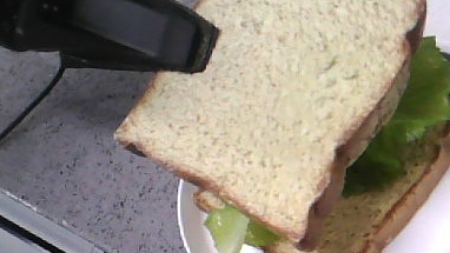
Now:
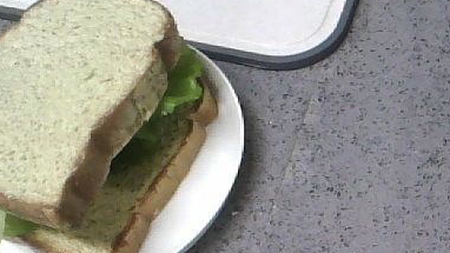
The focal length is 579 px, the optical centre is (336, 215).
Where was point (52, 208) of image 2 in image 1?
[298, 238]
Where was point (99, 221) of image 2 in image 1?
[333, 243]
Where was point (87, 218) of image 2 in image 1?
[323, 238]
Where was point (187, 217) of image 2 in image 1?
[421, 251]
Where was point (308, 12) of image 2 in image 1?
out of view
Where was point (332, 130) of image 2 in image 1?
out of view
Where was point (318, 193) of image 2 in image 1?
out of view
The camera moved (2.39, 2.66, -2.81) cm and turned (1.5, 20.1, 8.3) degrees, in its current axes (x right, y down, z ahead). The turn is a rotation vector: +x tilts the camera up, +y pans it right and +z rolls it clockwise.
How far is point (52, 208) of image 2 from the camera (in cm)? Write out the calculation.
In image 1: (298, 238)
Lens distortion: small
Without the rotation = (298, 238) rotated by (-1.5, -20.1, -8.3) degrees = (86, 278)
Shift in y = 278 − 208 = 70 px
Pixels from centre = 278 − 215 = 63 px
Depth = (focal length × move down − pixels from centre × move ahead) ÷ shift = (579 × 2.66 − 63 × (-2.81)) ÷ 70 = (1540.14 − (-177.03)) ÷ 70 = 1717.17 ÷ 70 = 24.5 cm
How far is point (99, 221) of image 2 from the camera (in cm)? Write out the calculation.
In image 1: (333, 243)
Lens distortion: small
Without the rotation = (333, 243) rotated by (-1.5, -20.1, -8.3) degrees = (127, 276)
Shift in y = 276 − 221 = 55 px
Pixels from centre = 276 − 215 = 61 px
Depth = (focal length × move down − pixels from centre × move ahead) ÷ shift = (579 × 2.66 − 61 × (-2.81)) ÷ 55 = (1540.14 − (-171.41)) ÷ 55 = 1711.55 ÷ 55 = 31.1 cm
